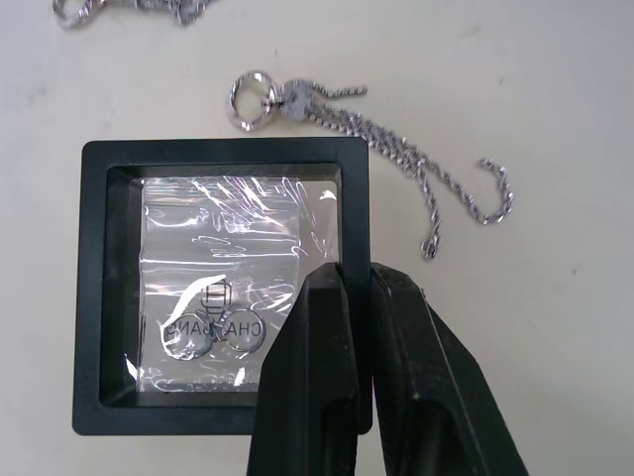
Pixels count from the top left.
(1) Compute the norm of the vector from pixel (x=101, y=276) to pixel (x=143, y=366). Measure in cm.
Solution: 2.5 centimeters
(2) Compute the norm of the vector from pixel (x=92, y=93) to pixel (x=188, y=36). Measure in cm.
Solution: 4.5 centimeters
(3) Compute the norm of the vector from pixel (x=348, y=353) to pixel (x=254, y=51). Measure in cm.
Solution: 12.9 centimeters
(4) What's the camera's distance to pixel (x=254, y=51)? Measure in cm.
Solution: 14.9 centimeters
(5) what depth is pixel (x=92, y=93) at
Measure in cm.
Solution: 15.5 centimeters
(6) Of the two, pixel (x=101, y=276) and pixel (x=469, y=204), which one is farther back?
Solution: pixel (x=469, y=204)
